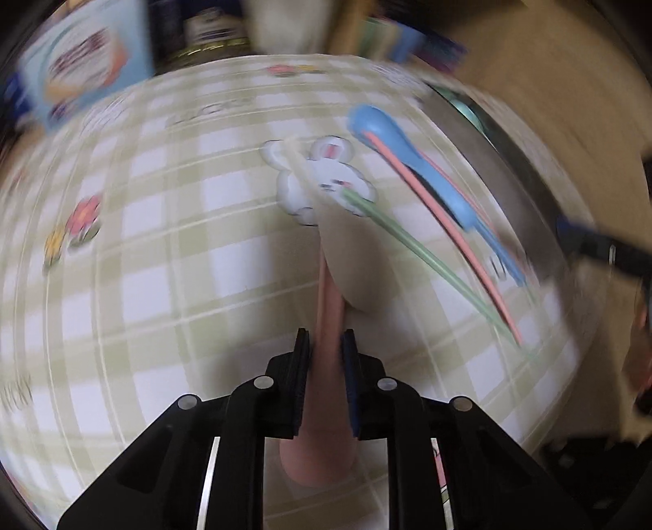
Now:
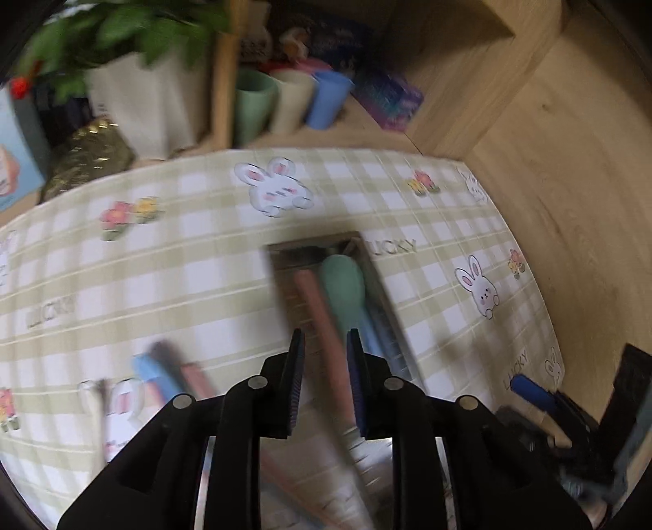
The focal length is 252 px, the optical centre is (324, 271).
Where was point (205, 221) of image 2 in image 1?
[364, 80]
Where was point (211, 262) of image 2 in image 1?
[381, 95]
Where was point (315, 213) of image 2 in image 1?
hidden
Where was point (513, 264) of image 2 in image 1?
[554, 163]
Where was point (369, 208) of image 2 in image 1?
hidden
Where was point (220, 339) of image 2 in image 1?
[407, 126]
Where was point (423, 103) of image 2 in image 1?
[466, 53]
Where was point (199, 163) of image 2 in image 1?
[337, 58]
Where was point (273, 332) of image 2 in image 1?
[438, 131]
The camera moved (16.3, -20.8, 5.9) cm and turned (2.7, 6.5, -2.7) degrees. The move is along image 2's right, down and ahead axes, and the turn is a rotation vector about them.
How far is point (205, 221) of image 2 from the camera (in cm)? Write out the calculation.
Same point in image 1: (364, 80)
Lens distortion: too large to triangulate
Estimated depth ≈ 24.2 cm
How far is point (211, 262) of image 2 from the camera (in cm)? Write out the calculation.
Same point in image 1: (381, 95)
Lens distortion: too large to triangulate
Estimated depth ≈ 22.6 cm
